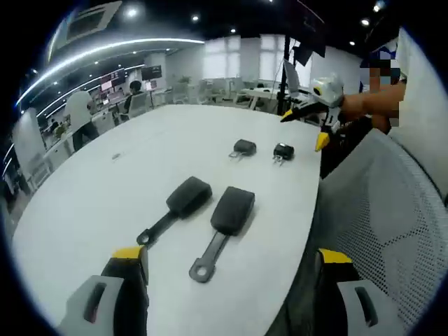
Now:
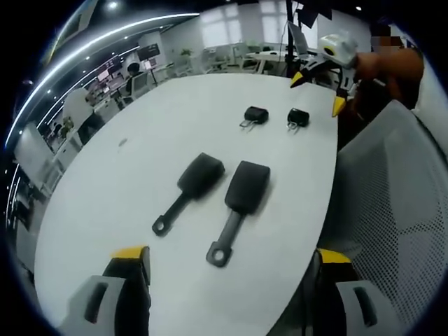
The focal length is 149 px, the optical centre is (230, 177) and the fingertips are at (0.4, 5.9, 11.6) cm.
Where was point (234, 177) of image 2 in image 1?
[221, 200]
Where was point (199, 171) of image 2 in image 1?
[188, 192]
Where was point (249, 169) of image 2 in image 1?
[235, 194]
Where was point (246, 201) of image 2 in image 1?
[230, 223]
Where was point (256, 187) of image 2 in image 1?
[241, 211]
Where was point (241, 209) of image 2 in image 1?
[226, 230]
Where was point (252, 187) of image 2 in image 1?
[237, 211]
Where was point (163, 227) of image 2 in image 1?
[148, 240]
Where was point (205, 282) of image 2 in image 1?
[187, 297]
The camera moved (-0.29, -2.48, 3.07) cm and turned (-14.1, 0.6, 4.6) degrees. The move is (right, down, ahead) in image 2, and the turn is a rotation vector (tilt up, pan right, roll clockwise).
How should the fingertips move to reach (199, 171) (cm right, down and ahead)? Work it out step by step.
In image 1: (188, 192)
Lens distortion: too large to triangulate
Depth ≈ 23.0 cm
Right of the camera = (x - centre x) × depth / focal length = (199 - 230) × 23.0 / 149 = -4.8 cm
Down from the camera = (y - centre y) × depth / focal length = (171 - 177) × 23.0 / 149 = -0.9 cm
From the fingertips = (right, down, depth) - fingertips = (-4.8, -0.9, 23.0) - (0.4, 5.9, 11.6) = (-5.2, -6.8, 11.4) cm
Between the fingers? no
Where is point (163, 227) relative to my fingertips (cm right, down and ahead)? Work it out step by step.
In image 1: (148, 240)
Lens distortion: too large to triangulate
Depth ≈ 20.2 cm
Right of the camera ≈ -10.3 cm
Down from the camera ≈ 7.7 cm
From the fingertips = (right, down, depth) - fingertips = (-10.3, 7.7, 20.2) - (0.4, 5.9, 11.6) = (-10.7, 1.8, 8.6) cm
Between the fingers? no
